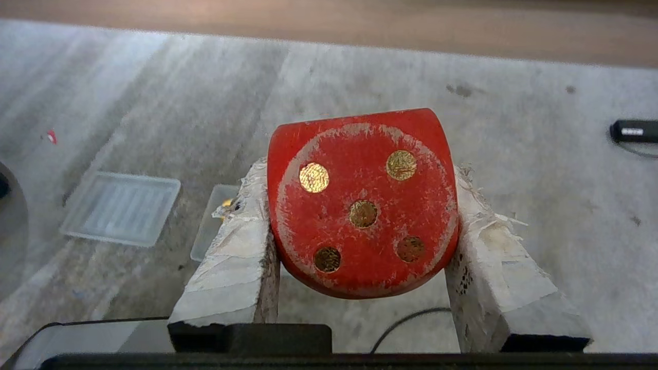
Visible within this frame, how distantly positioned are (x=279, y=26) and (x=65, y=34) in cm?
87.2

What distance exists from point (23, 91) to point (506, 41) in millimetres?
1615

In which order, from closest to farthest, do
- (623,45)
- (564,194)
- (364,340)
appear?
(364,340), (564,194), (623,45)

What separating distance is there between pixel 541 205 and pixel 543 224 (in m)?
0.048

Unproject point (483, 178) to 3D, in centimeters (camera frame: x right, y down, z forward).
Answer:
(36.4, -2.2, 78.2)

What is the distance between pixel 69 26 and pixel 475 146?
5.222 ft

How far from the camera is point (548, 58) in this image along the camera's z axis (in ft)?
3.154

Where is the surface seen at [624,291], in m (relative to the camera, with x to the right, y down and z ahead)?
(0.572, 0.202, 0.637)

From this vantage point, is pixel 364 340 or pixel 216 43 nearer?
pixel 364 340

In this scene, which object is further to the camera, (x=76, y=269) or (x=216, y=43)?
(x=216, y=43)

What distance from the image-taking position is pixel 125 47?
120.7 cm

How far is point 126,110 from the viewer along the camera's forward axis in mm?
1030

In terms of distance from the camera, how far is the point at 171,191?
0.855 meters

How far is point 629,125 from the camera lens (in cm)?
79.0

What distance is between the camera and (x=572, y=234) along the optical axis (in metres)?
0.700

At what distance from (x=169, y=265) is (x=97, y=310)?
0.173 metres

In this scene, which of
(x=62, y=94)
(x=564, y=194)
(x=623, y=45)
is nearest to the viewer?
(x=564, y=194)

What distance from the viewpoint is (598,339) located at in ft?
1.957

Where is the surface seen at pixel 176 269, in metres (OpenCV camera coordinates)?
(-0.350, 0.185, 0.749)

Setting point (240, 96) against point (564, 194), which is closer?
point (564, 194)

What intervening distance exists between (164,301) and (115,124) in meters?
0.607

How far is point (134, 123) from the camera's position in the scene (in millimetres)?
997

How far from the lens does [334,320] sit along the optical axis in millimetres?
658
